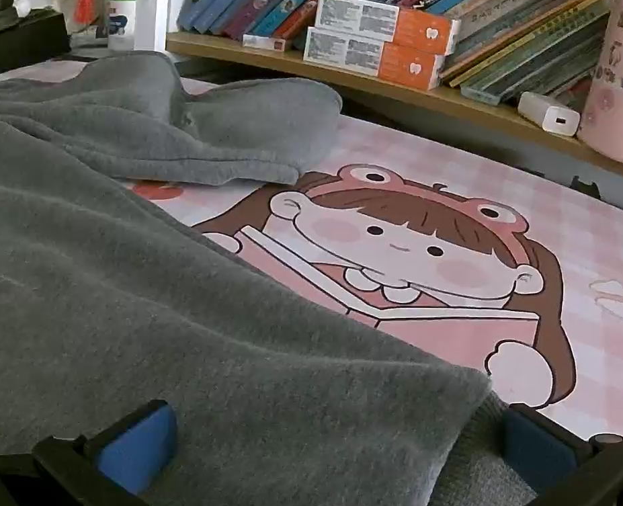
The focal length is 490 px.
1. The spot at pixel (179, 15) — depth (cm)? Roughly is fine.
62cm
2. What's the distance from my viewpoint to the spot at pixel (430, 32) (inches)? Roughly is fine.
18in
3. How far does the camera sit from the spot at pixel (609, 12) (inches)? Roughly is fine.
16in
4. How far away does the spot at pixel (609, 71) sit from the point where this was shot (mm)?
380mm
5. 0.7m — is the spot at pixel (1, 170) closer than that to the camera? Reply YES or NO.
YES
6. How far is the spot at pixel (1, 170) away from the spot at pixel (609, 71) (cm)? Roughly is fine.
49cm
